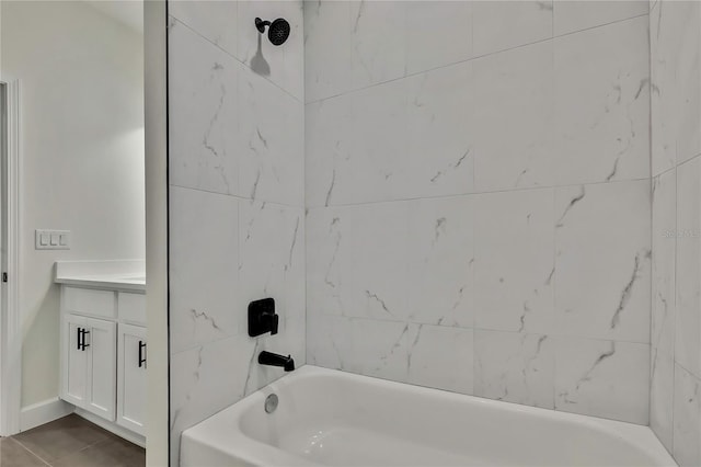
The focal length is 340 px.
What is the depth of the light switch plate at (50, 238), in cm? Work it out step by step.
Endpoints: (35, 239), (69, 239)
True size ≈ 22.2 cm
Size in the image = 69 - 35 = 34 px
Depth = focal length · true size / size in the image = 340 · 22.2 / 34 = 222.0 cm
